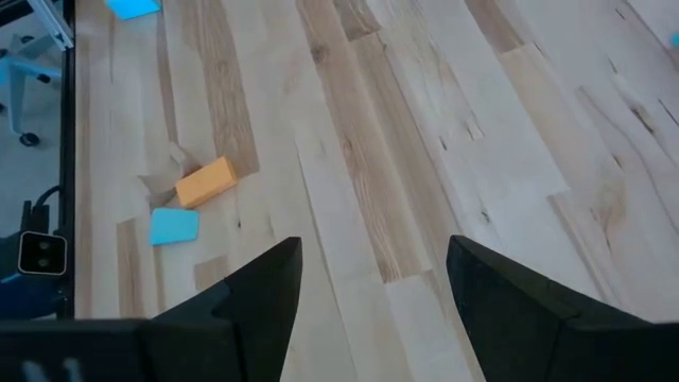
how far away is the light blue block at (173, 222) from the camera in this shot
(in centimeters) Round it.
about 34 centimeters
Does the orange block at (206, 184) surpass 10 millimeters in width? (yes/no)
yes
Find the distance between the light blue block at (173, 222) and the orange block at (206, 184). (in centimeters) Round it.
about 5 centimeters
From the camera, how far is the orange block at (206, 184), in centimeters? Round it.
about 35 centimeters
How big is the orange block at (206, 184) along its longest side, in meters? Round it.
about 0.06 meters
